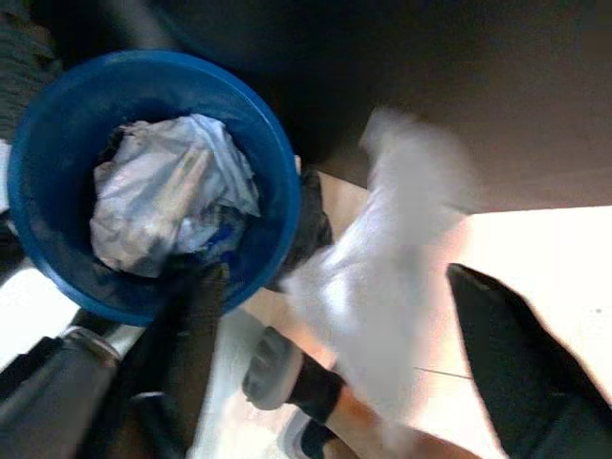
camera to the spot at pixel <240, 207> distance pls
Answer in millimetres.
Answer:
616 millimeters.
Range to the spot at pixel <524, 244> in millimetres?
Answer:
945 millimeters.
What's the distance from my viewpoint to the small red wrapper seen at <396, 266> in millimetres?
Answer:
I'd need a view that shows the small red wrapper, and this one doesn't.
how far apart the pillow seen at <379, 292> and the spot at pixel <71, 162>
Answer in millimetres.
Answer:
I don't see the pillow anywhere in the frame.
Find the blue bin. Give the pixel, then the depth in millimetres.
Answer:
<278, 190>, 547 millimeters
